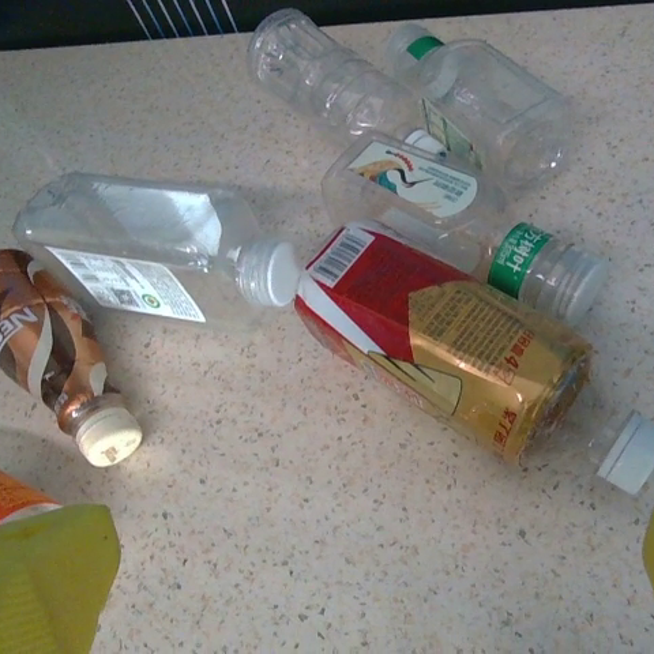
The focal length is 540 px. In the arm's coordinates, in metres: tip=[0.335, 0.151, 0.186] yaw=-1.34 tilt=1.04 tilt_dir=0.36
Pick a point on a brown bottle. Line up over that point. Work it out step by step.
Brown bottle: at (37, 333)
Spot straight below the gripper: (463, 613)
Offset right in the picture: about -0.229 m
Offset up in the picture: about 0.147 m
Picture right, in the arm's axes = (cos(yaw), sin(yaw)) = (cos(-1.34), sin(-1.34)) = (0.229, -0.973)
Picture up, in the arm's axes = (-sin(yaw), cos(yaw)) = (0.973, 0.229)
Move = offset right * picture right + offset up * picture up = -0.229 * (0.229, -0.973) + 0.147 * (0.973, 0.229) = (0.091, 0.256) m
Target = tip + move = (0.335, 0.151) + (0.091, 0.256) = (0.426, 0.407) m
Length of the move = sqrt(0.091^2 + 0.256^2) = 0.272 m
Lined up to begin with (within 0.02 m)? 0.272 >= 0.02, so no
